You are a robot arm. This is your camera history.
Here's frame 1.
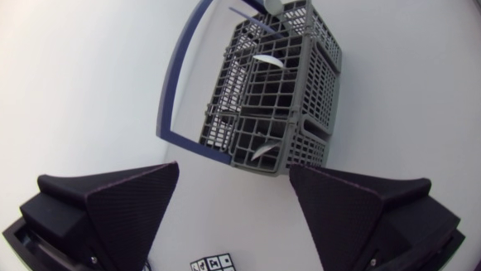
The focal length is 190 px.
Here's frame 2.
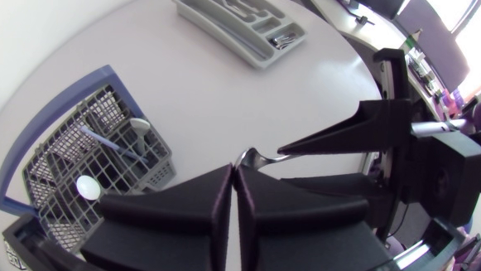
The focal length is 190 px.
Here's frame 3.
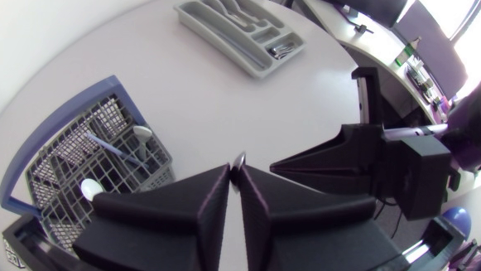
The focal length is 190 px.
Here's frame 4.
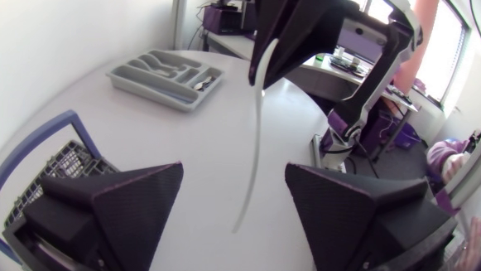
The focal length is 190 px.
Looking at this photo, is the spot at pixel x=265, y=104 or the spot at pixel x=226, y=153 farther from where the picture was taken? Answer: The spot at pixel x=265, y=104.
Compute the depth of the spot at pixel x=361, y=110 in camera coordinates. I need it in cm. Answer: Roughly 34.8 cm.
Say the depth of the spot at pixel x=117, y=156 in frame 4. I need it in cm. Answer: Roughly 35.7 cm.
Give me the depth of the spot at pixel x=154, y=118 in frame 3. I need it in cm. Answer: Roughly 35.3 cm.
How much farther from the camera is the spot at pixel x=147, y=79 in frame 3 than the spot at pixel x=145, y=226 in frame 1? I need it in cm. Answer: 31.6 cm.
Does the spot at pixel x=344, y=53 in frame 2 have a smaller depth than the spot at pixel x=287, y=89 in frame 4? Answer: Yes.
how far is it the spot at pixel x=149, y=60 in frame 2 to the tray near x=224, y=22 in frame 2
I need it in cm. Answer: Roughly 24.6 cm.
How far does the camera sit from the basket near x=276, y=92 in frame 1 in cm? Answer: Roughly 18.7 cm.
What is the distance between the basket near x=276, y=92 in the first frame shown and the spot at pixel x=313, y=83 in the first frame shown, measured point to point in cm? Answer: Roughly 4.9 cm.
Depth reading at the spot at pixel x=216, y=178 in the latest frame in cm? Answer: Roughly 38.3 cm.
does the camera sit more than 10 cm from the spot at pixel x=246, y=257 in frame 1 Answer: Yes.
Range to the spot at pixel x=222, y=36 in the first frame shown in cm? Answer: Roughly 56.9 cm.
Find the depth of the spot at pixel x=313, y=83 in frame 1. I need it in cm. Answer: Roughly 19.5 cm.
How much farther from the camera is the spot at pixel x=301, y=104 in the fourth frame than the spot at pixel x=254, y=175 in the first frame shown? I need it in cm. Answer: 34.9 cm.
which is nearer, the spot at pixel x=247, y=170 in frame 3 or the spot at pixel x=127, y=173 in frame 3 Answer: The spot at pixel x=247, y=170 in frame 3.
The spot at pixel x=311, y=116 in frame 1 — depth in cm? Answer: Roughly 20.1 cm.
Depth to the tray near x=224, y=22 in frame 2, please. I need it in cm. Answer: Roughly 47.2 cm.
